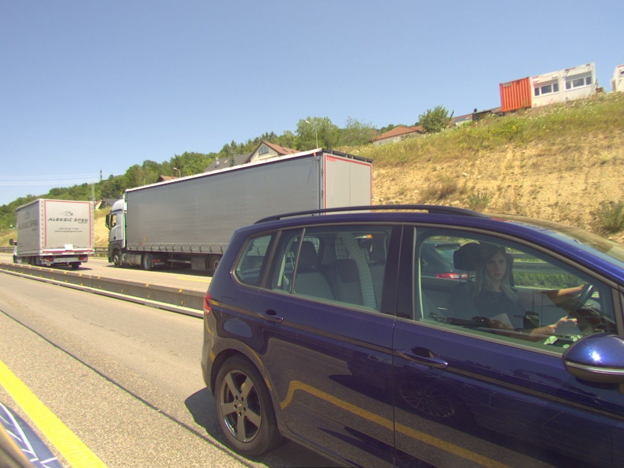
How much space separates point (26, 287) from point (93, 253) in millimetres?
5999

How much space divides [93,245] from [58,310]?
11.8 metres

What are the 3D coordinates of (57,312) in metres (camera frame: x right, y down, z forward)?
(-5.28, 1.60, 8.33)

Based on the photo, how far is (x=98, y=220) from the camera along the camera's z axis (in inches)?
777

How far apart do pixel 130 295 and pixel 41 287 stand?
20.1 feet

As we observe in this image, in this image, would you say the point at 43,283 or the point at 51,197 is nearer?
the point at 43,283

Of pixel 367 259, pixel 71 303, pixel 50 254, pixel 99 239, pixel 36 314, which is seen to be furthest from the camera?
pixel 99 239

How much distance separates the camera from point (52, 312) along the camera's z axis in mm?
8425

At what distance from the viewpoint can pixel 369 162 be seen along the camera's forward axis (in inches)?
466

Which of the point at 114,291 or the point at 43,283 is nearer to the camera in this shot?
the point at 114,291

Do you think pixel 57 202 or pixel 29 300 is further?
pixel 57 202

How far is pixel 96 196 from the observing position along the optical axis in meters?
19.5

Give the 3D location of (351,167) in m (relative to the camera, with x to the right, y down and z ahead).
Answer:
(1.18, -1.86, 11.12)

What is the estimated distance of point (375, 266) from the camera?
10.5 feet

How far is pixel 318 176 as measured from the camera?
11.2m

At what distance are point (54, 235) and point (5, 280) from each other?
2.88 metres

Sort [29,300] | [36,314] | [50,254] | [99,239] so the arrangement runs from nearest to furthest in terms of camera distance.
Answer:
1. [36,314]
2. [29,300]
3. [50,254]
4. [99,239]

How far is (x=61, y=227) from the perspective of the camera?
60.8 ft

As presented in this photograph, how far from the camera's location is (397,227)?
2341 mm

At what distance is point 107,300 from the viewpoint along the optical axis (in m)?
10.1

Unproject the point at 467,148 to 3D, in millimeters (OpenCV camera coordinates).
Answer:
(9900, -5255, 24324)

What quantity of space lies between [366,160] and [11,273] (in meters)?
17.3

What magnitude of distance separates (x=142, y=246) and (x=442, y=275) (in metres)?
18.4
